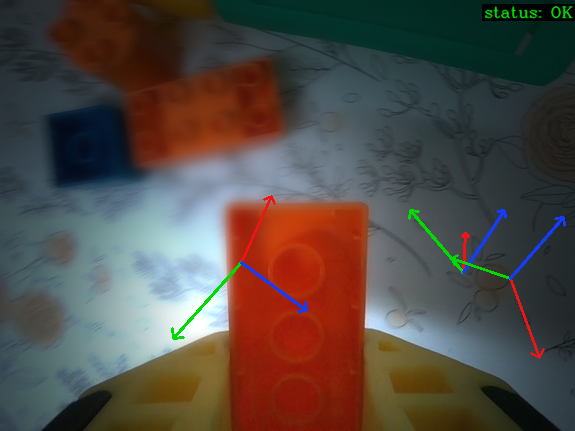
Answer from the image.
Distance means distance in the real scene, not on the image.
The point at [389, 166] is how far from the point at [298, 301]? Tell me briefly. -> They're about 9.0 cm apart.
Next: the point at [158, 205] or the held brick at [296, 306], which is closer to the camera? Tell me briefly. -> The held brick at [296, 306] is closest.
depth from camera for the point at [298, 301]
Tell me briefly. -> Close to 7.9 cm.
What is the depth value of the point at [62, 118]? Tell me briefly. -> Close to 14.7 cm.
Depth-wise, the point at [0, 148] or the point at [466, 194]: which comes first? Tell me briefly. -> The point at [466, 194] is nearer the lens.
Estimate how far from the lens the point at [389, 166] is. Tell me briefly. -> Somewhere near 14.9 cm.
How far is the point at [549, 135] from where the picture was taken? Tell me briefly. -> Approximately 13.9 cm.
